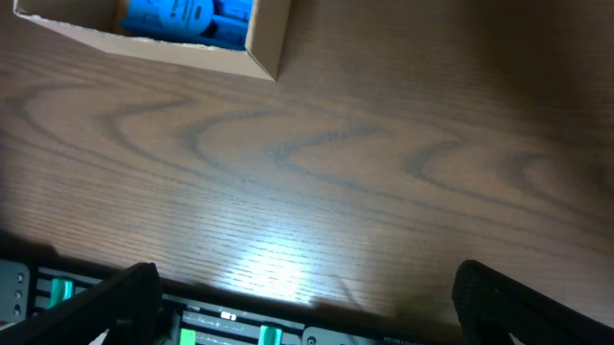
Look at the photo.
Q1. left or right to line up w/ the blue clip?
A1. left

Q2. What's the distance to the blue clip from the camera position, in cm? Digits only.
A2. 29.5

